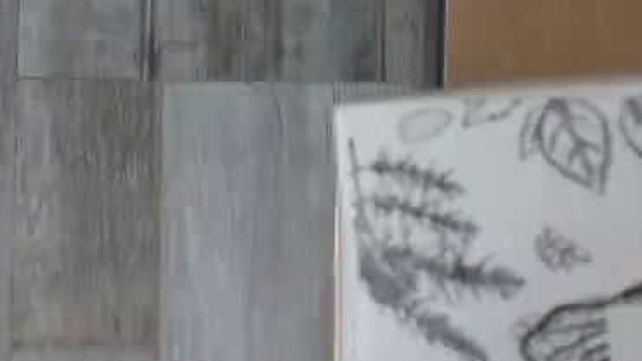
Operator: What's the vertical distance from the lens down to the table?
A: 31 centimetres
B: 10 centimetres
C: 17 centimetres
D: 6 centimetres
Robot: A
